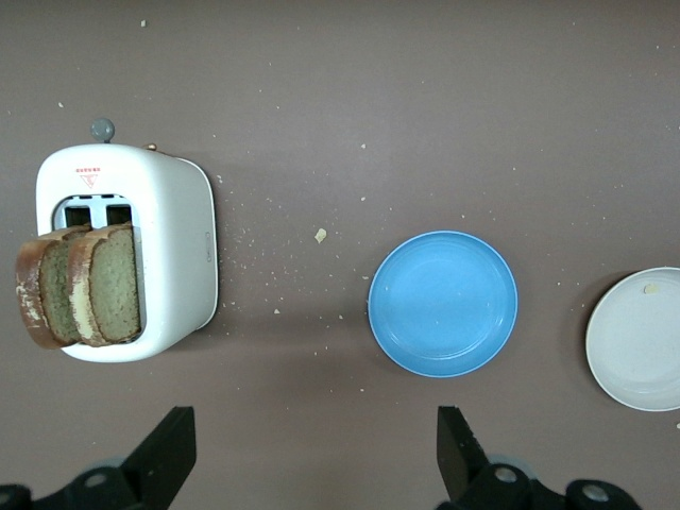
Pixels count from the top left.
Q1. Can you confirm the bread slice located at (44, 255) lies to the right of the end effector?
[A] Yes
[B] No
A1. B

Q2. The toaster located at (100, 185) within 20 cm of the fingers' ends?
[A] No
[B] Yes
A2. A

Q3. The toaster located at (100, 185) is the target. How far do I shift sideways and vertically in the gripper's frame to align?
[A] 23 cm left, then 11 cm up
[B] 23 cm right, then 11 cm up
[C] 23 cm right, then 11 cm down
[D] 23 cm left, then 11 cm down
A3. A

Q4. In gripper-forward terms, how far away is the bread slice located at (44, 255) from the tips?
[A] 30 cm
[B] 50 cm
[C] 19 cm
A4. C

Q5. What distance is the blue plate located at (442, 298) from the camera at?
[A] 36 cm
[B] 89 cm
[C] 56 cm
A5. C

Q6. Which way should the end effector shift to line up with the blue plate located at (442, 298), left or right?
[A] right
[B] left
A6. A

